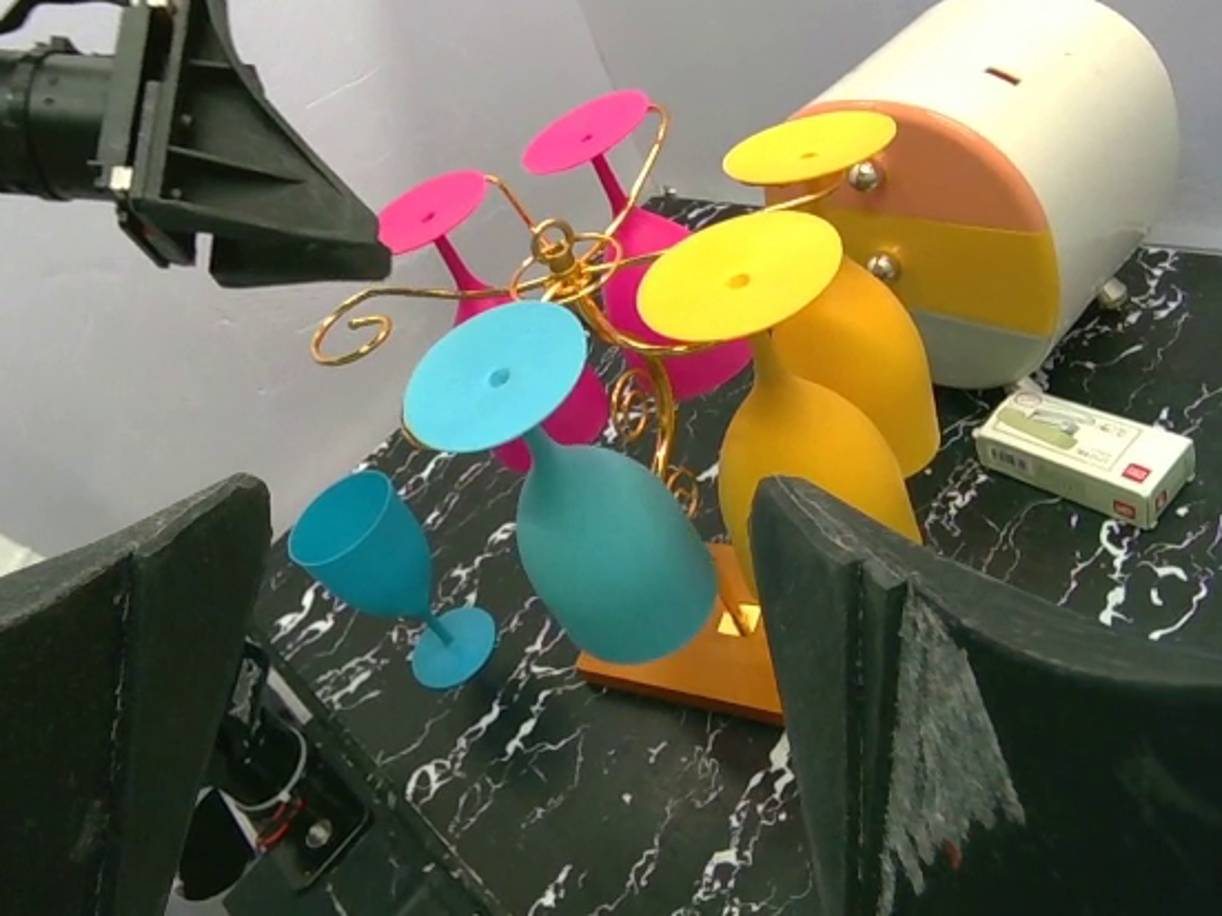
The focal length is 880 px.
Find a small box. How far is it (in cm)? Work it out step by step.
Position in the image: (1118, 466)
Edges: (1068, 496), (1099, 411)
Size in pixels = sqrt((1099 - 1068)**2 + (496 - 411)**2) = 90 px
True size ~ 6.0 cm
Depth = focal length * true size / size in pixels = 880 * 6.0 / 90 = 58.7 cm
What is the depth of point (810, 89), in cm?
88.5
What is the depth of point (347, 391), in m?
0.96
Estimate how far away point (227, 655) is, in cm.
12.8
